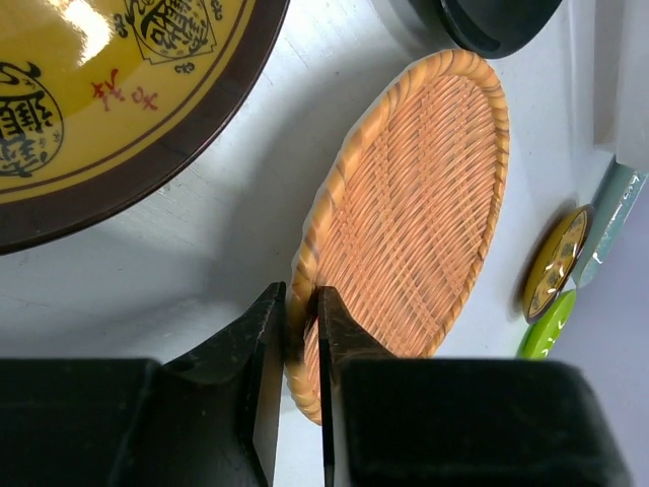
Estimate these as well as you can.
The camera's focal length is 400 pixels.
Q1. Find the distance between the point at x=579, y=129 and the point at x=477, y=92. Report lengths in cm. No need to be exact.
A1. 23 cm

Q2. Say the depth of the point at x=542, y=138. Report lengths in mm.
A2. 300 mm

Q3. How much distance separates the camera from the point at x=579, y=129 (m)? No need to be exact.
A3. 0.35 m

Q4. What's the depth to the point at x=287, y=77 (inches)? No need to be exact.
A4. 5 in

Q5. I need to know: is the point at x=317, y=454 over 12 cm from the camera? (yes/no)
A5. yes

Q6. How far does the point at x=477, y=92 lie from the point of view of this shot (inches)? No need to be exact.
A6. 7 in

